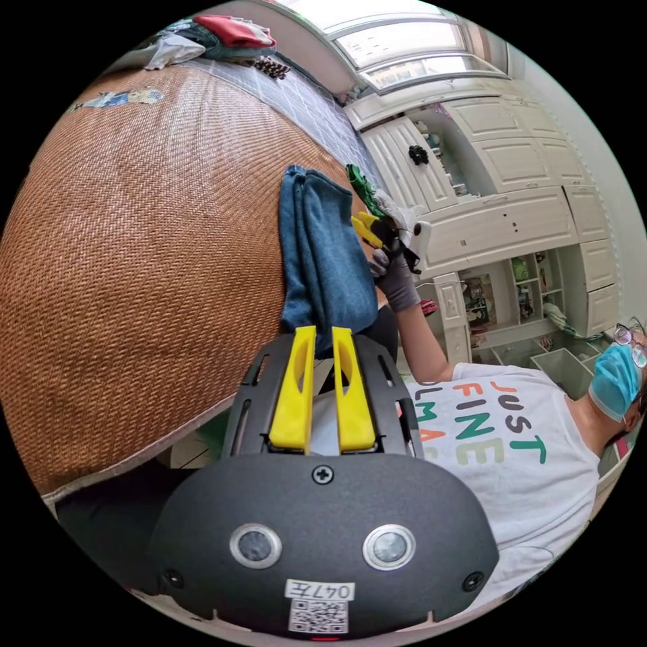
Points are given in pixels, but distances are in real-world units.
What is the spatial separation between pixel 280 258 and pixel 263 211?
0.285 ft

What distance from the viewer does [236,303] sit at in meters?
0.206

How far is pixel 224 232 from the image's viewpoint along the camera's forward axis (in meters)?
0.195

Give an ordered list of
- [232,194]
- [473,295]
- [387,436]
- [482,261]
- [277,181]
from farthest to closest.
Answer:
1. [473,295]
2. [482,261]
3. [277,181]
4. [232,194]
5. [387,436]

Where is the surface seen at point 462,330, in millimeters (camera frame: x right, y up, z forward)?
(1332, -20, 1559)

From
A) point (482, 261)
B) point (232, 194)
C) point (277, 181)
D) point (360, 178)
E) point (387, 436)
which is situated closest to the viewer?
point (387, 436)

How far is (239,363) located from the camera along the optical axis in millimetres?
205

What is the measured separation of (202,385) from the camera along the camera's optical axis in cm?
16.3

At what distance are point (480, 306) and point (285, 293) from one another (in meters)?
2.676

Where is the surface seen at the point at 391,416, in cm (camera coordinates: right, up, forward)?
(2.7, -3.5, 6.9)

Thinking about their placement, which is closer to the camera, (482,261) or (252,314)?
(252,314)

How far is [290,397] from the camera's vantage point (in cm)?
7.7

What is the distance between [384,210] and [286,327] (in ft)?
4.164

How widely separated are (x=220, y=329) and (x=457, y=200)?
2063mm

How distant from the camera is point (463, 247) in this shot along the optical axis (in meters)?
1.367

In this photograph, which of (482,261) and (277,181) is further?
(482,261)

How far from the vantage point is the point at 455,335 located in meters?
1.609

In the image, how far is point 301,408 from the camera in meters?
0.073

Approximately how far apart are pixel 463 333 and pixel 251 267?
196.8 cm

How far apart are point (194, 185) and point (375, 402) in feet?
0.958

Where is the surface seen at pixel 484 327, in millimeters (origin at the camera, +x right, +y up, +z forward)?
(2098, 17, 1973)

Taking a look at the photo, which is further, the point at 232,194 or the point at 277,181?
the point at 277,181

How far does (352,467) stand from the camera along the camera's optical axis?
0.155 ft
